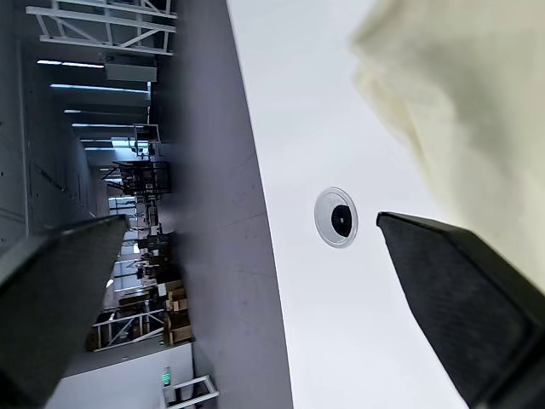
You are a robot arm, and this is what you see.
closer to camera: the spot at pixel [411, 91] or the spot at pixel [249, 89]? Answer in a sentence. -> The spot at pixel [411, 91] is in front.
how far apart the spot at pixel [330, 257] and the spot at pixel [411, 91]
Report lengths in cm. Tell me briefly. -> About 17.2 centimeters, straight-line.
For this image, determine the depth of the spot at pixel [330, 257]. Report lengths in cm. Answer in a sentence. -> It's 28.4 centimeters away.
What's the distance from my viewpoint to the spot at pixel [333, 123]? Report lengths in cm. Tell me briefly. -> About 25.8 centimeters from the camera.
Nearer to camera: the spot at pixel [311, 184], or the spot at pixel [55, 233]? Answer in a sentence. -> The spot at pixel [55, 233] is nearer the lens.
